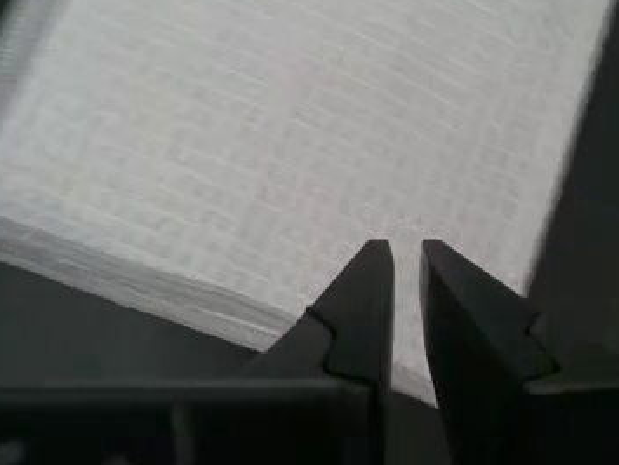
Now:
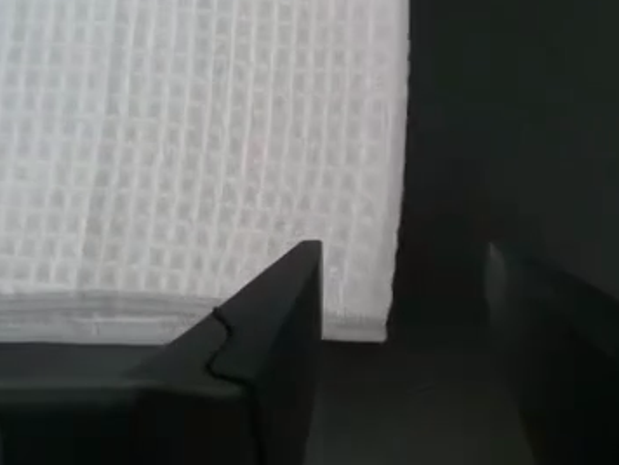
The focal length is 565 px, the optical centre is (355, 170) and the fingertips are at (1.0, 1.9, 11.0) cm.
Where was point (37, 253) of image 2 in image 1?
[183, 239]
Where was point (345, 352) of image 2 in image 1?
[407, 404]
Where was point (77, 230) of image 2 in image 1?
[224, 230]
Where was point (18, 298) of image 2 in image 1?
[156, 274]
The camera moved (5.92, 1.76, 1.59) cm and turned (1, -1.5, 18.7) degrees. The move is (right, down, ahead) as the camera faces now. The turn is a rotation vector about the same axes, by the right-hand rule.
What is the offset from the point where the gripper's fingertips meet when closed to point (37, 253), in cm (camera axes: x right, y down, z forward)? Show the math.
Match in image 1: (183, 239)
Lens distortion: small
With the camera's turn undone = (183, 239) rotated by (-1, 1.5, -18.7) degrees = (231, 297)
Disparity in x = 231 - 37 = 194 px
Pixels from centre = 231 - 355 = -124 px
Depth = (focal length * move right - pixels from centre * move ahead) / disparity = (565 * 5.92 - (-124) * 1.59) / 194 = (3344.8 - (-197.16)) / 194 = 3541.96 / 194 = 18.3 cm
Right of the camera ≈ -10.5 cm
Down from the camera ≈ 2.7 cm
From the fingertips = (right, down, depth) - fingertips = (-10.5, 2.7, 18.3) - (1.0, 1.9, 11.0) = (-11.5, 0.8, 7.3) cm
Between the fingers? no
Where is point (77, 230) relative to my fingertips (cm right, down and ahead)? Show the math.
Match in image 1: (224, 230)
Lens distortion: small
With the camera's turn undone = (224, 230) rotated by (-1, 1.5, -18.7) degrees = (267, 276)
Disparity in x = 267 - 77 = 190 px
Pixels from centre = 267 - 355 = -88 px
Depth = (focal length * move right - pixels from centre * move ahead) / disparity = (565 * 5.92 - (-88) * 1.59) / 190 = (3344.8 - (-139.92)) / 190 = 3484.72 / 190 = 18.3 cm
Right of the camera = (x - centre x) * depth / focal length = (77 - 355) * 18.3 / 565 = -9.0 cm
Down from the camera = (y - centre y) * depth / focal length = (230 - 170) * 18.3 / 565 = 1.9 cm
From the fingertips = (right, down, depth) - fingertips = (-9.0, 1.9, 18.3) - (1.0, 1.9, 11.0) = (-10.0, 0.0, 7.3) cm
Between the fingers? no
